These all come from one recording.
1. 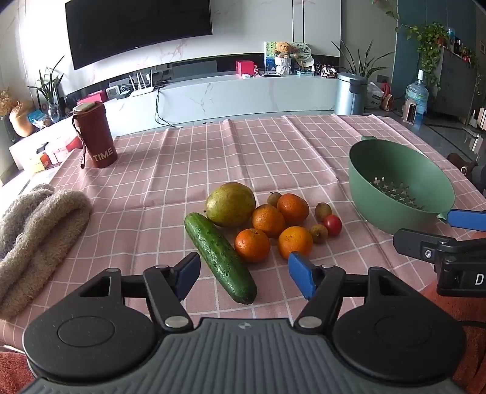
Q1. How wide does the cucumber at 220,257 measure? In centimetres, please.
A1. About 3.6 cm

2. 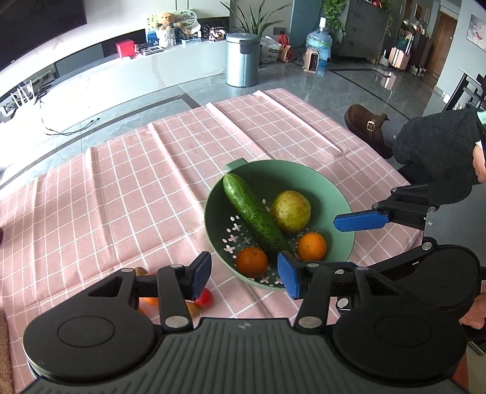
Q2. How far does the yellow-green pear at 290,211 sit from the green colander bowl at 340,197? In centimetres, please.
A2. About 7.6 cm

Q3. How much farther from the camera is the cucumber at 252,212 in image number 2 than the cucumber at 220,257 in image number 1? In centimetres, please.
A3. 4.8 cm

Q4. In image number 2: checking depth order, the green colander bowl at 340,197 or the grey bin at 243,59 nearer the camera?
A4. The green colander bowl

